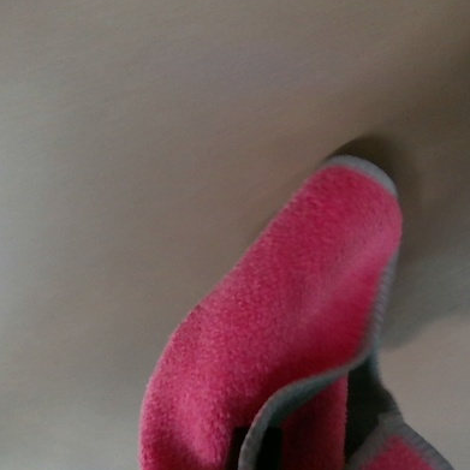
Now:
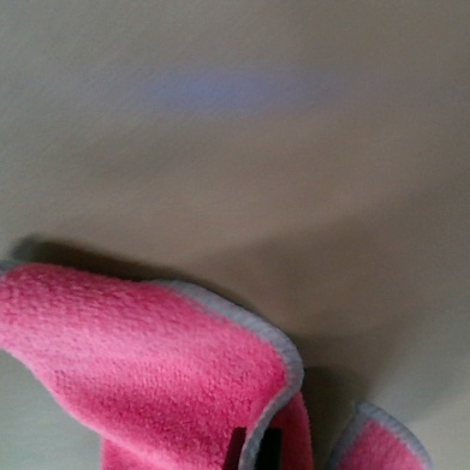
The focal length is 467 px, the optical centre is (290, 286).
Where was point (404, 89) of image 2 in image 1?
out of view
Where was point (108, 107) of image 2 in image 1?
out of view
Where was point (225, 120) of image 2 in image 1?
out of view
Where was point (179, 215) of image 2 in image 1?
out of view
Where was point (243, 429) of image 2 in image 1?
on the gripper
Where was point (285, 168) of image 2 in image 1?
out of view
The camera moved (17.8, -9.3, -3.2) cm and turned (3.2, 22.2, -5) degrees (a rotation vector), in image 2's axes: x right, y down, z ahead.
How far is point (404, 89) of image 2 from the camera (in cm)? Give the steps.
In image 1: out of view, so can't triangulate
Depth by eye ≈ 9.7 cm
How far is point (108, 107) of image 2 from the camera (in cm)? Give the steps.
In image 1: out of view, so can't triangulate
Depth by eye ≈ 10.1 cm
